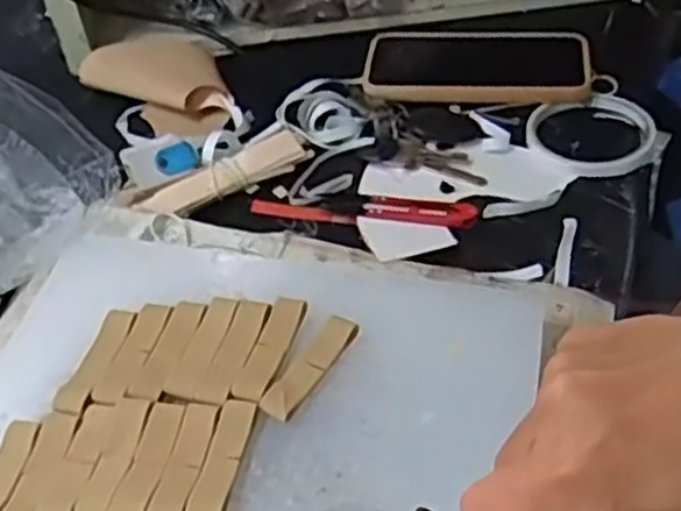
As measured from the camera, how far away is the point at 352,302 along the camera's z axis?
17.03 inches

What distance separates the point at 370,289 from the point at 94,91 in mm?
312

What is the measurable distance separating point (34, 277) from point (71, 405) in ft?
0.328

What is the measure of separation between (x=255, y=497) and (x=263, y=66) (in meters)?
0.412

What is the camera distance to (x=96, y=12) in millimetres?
663

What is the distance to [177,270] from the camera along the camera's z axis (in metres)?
0.448

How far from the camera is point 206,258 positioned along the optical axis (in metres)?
0.464

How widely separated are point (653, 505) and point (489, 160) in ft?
1.149

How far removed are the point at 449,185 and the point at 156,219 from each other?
18.8cm

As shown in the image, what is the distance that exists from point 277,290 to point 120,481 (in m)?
0.123

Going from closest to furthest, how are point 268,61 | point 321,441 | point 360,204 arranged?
point 321,441 < point 360,204 < point 268,61

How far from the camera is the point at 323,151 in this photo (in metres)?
0.577

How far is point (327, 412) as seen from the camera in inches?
15.20

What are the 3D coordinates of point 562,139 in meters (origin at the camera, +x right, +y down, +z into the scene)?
(0.153, -0.080, 0.575)

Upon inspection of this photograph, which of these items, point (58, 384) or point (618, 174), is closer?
point (58, 384)

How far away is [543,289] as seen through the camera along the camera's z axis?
0.456 meters

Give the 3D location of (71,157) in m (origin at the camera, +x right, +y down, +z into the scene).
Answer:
(-0.145, -0.053, 0.473)

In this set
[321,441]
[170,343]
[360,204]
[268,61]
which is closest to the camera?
[321,441]

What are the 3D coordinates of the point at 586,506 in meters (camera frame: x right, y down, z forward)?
(0.075, 0.077, 0.250)

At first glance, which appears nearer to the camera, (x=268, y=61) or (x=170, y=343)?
(x=170, y=343)

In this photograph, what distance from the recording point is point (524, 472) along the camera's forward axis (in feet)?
0.849

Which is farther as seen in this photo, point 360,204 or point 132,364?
point 360,204

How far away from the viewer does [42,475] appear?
1.199 feet
